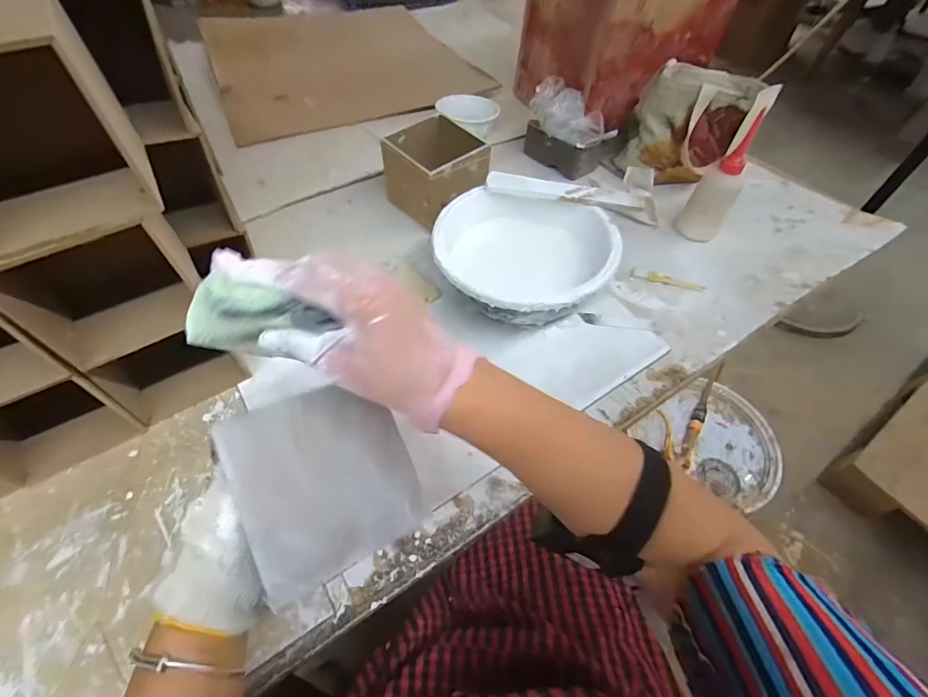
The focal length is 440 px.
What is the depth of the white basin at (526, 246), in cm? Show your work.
Edges: (432, 255), (621, 255)
Physical span ≈ 23.8 cm
Span in the image = 621 - 432 = 189 px
Depth = focal length * physical span / span in the image = 440 * 23.8 / 189 = 55.4 cm
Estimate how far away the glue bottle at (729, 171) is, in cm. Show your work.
Edges: (765, 110), (685, 238)
Physical span ≈ 21.0 cm
Span in the image = sqrt((765 - 685)^2 + (238 - 110)^2) = 151 px
Depth = focal length * physical span / span in the image = 440 * 21.0 / 151 = 61.2 cm
